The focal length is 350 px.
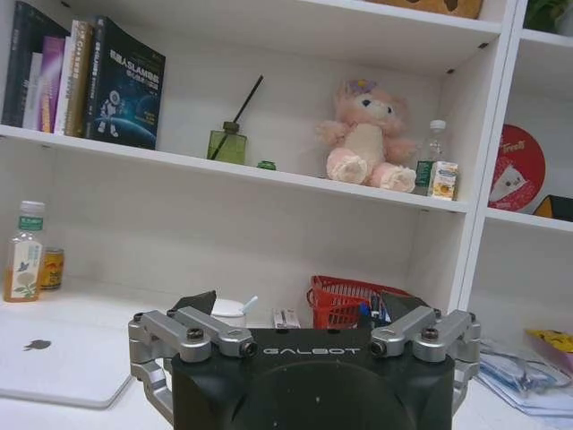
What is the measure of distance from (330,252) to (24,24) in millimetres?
808

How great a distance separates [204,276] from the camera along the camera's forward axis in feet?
2.90

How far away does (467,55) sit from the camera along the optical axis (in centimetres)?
73.1

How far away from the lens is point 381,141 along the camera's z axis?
772 millimetres

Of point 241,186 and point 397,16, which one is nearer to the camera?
point 397,16

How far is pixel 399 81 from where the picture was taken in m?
0.86

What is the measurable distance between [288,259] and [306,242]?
0.203 ft

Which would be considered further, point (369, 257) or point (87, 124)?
point (369, 257)

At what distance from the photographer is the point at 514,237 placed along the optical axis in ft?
2.90

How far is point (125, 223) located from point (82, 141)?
0.28m

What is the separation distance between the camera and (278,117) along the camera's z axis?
2.843 feet

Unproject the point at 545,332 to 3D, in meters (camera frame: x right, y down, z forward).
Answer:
(0.632, 0.277, 0.831)

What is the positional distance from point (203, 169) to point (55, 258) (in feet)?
1.28

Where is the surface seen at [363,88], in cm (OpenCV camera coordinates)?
(18.5, -29.4, 79.4)

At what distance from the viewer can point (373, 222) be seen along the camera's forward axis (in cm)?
87.9

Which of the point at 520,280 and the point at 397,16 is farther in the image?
the point at 520,280

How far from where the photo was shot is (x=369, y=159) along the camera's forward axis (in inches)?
29.24

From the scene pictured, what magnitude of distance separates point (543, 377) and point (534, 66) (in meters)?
0.62

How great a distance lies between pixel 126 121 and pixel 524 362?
97.9 centimetres

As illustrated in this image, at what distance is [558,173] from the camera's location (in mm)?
873

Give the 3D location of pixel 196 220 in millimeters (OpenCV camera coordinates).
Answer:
(-214, 8, 878)
